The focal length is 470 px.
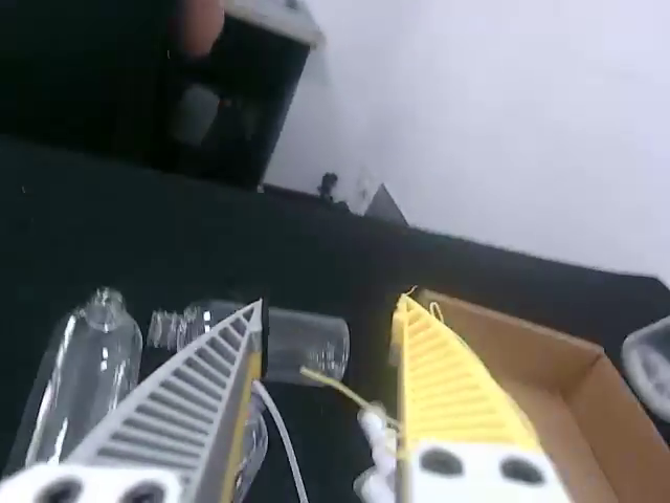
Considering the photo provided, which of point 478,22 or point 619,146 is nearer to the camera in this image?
point 619,146

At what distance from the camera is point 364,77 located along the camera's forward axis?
1.432 meters

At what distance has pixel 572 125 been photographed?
0.843 m

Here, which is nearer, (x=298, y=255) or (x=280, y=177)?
(x=298, y=255)

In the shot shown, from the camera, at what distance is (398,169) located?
4.469 ft

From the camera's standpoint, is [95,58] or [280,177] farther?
[280,177]

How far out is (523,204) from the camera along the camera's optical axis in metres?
0.949

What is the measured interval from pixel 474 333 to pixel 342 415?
0.134 metres

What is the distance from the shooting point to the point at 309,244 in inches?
17.86

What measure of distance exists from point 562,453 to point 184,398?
336 mm

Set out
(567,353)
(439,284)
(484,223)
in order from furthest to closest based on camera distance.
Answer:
(484,223) → (439,284) → (567,353)

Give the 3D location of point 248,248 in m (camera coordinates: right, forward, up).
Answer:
(-0.064, 0.413, -0.004)

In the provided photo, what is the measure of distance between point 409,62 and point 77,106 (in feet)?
3.051

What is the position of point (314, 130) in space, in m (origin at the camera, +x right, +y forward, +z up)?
(-0.026, 1.558, 0.374)

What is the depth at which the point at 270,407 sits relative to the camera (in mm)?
279

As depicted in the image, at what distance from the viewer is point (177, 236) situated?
1.294 feet

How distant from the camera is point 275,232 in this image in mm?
453

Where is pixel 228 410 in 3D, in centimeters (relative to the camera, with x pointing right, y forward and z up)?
(-1.8, 9.4, -3.2)

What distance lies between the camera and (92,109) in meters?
0.601

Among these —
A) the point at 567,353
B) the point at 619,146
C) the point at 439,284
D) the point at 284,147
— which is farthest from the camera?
the point at 284,147

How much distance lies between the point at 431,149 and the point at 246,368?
1.184m

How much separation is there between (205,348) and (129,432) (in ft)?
0.085

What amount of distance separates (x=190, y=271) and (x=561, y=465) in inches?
11.67
